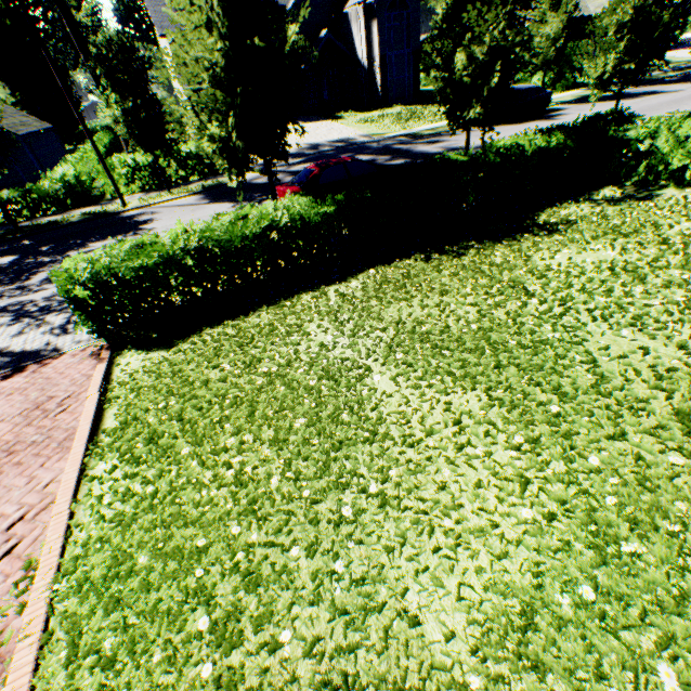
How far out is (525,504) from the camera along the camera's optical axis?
2.89 metres

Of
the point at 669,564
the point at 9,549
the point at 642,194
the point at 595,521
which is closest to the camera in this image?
the point at 669,564

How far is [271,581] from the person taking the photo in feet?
9.32

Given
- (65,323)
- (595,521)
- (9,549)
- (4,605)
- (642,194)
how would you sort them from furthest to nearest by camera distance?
(642,194) → (65,323) → (9,549) → (4,605) → (595,521)

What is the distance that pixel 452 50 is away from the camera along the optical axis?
381 inches

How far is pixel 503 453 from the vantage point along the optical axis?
3423 millimetres

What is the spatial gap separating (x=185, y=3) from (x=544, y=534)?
381 inches

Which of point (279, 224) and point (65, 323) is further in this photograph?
point (65, 323)

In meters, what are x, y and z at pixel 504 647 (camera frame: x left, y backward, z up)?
(-0.99, -2.16, -1.88)

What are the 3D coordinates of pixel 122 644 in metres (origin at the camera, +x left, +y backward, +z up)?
(1.72, -2.68, -2.32)

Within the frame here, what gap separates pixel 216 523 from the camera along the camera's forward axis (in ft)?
11.1

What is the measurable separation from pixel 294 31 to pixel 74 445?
34.7 feet

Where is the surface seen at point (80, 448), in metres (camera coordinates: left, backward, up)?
(3.60, -4.71, -1.41)

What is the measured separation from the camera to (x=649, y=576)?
7.13 ft

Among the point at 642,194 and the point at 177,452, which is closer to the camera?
the point at 177,452

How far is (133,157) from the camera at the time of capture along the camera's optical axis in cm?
1898

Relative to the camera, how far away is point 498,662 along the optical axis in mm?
2059

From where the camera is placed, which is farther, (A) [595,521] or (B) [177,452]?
(B) [177,452]

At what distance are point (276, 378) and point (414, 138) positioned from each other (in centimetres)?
2228

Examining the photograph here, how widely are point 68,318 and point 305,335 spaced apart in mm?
6806

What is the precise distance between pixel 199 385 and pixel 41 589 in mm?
2790

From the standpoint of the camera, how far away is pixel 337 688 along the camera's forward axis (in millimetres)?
2151

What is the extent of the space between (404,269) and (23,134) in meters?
30.8
